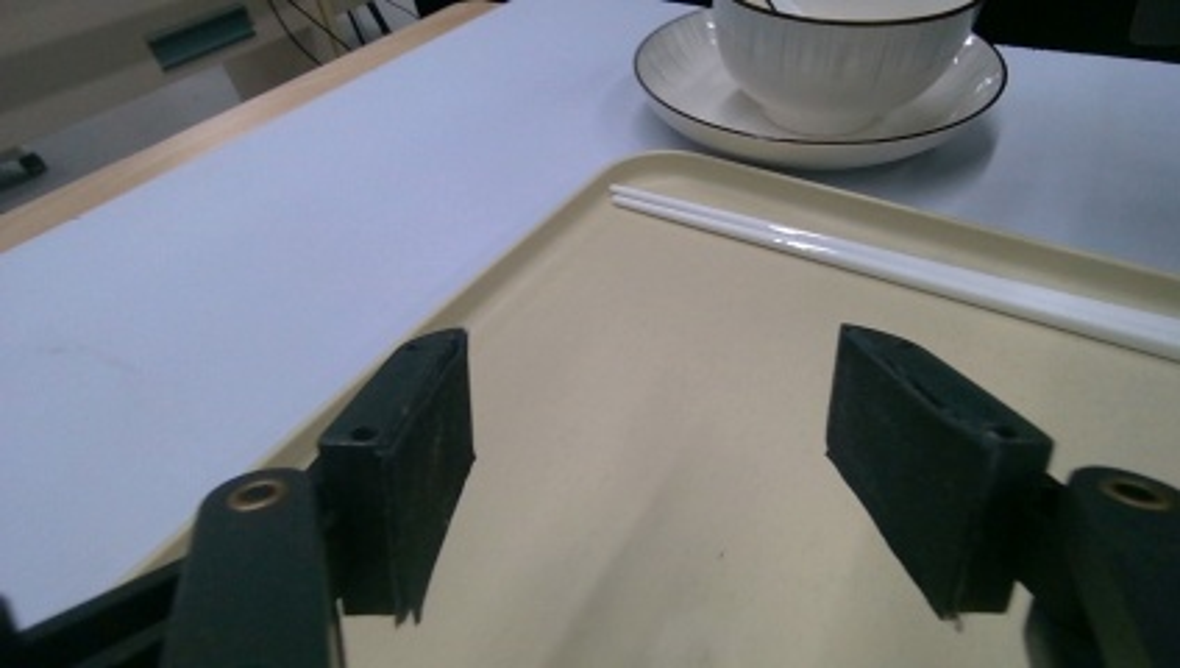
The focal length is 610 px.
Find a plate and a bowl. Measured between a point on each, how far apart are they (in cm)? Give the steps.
Plate: at (903, 132), depth ~ 27.2 cm
Bowl: at (830, 59), depth ~ 24.3 cm
Offset in the image plane ~ 4.8 cm
Depth offset = 27.2 - 24.3 = 2.9 cm
Distance = sqrt(offset in the image plane**2 + depth offset**2) = sqrt(4.8**2 + 2.9**2) = 5.6 cm
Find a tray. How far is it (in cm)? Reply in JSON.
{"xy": [666, 541], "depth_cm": 16.5}
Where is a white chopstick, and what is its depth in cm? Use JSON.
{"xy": [1145, 329], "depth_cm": 19.9}
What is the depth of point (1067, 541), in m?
0.06
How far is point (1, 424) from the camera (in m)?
0.22
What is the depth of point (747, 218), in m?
0.26
